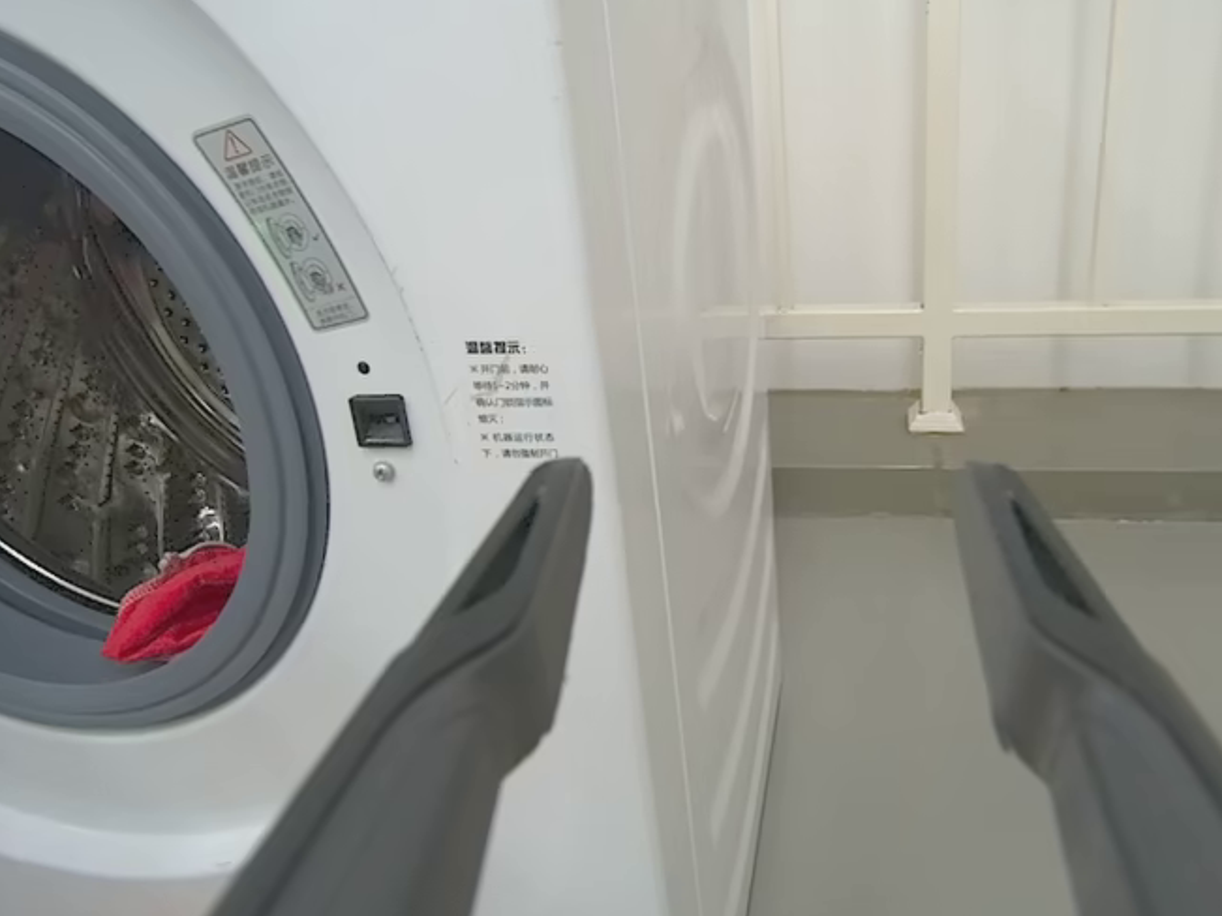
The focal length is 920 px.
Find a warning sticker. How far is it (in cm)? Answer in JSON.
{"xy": [248, 166], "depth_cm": 34.2}
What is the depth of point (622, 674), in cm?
38.4
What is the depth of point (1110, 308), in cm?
127.0
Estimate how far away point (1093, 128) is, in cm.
126.3
